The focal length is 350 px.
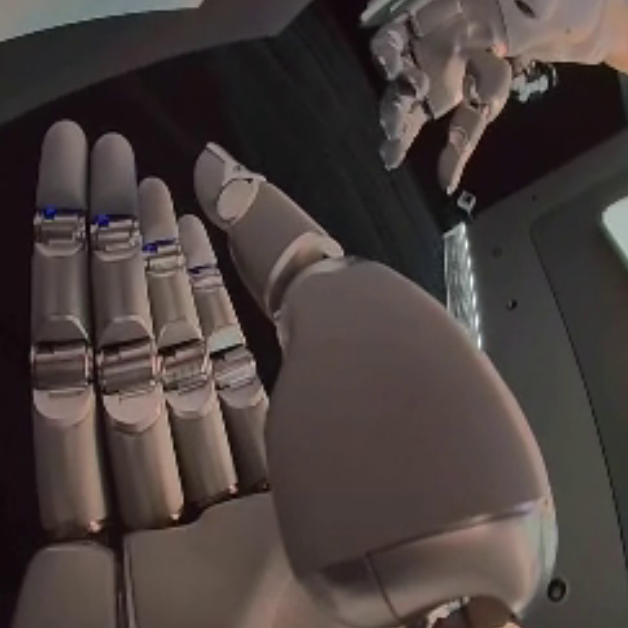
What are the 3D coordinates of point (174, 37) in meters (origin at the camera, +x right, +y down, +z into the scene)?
(-0.170, -0.270, 0.352)

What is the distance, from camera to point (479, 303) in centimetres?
229.1

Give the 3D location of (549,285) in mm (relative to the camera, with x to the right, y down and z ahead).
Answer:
(1525, -127, 1966)

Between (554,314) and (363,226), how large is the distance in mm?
1287

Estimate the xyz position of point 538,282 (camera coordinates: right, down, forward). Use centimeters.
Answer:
(149.0, -14.6, 203.6)

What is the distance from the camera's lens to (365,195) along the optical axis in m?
1.720

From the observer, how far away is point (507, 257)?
2.385 m

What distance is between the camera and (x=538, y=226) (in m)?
2.343

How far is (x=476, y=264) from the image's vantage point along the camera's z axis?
100.91 inches

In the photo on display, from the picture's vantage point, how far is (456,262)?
8.863ft

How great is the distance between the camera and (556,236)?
2153 millimetres

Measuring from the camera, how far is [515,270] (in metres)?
2.253

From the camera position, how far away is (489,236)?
2.673 m
